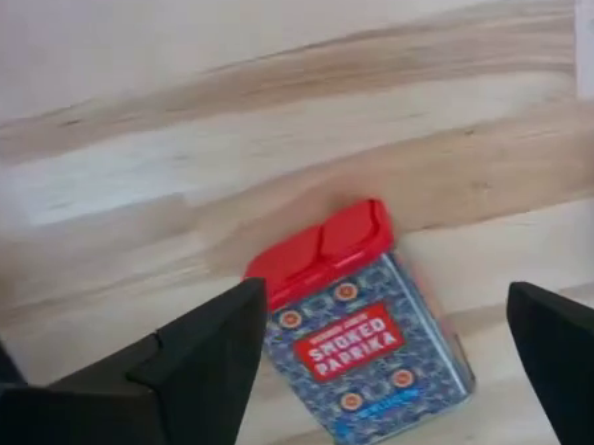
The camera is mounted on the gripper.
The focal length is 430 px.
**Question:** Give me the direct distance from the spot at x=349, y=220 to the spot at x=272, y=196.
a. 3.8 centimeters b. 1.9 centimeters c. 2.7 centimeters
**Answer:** a

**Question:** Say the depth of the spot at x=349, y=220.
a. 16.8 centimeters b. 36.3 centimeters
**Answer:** a

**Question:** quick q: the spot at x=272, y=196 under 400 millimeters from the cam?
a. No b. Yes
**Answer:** b

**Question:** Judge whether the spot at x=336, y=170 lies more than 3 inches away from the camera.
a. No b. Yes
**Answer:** b

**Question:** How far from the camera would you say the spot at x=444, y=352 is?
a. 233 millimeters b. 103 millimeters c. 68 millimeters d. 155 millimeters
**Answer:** d

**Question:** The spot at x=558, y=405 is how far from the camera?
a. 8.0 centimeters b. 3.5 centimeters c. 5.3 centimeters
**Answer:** a

